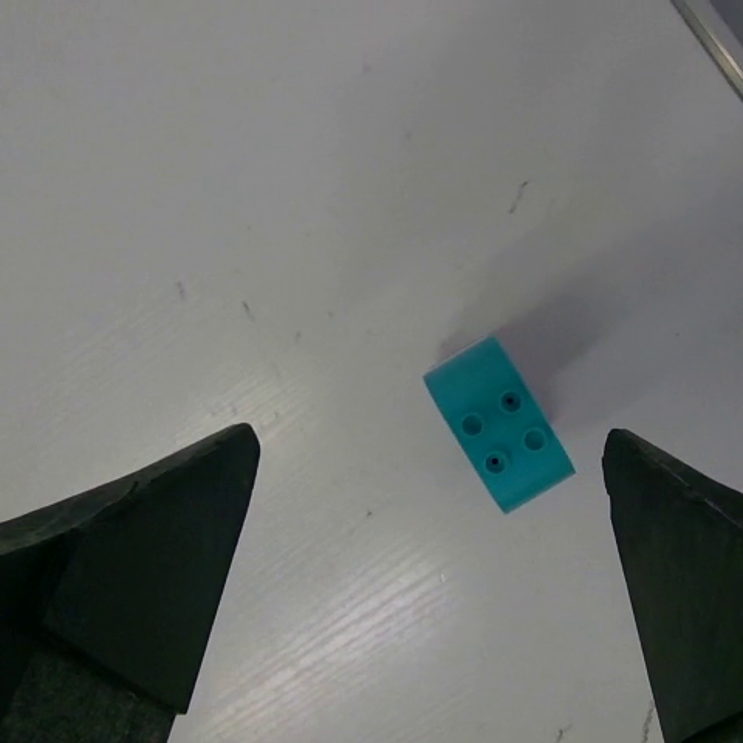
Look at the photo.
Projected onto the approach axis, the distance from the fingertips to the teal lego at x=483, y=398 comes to 53 millimeters.
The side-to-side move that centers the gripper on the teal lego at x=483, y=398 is 18 millimeters to the right.
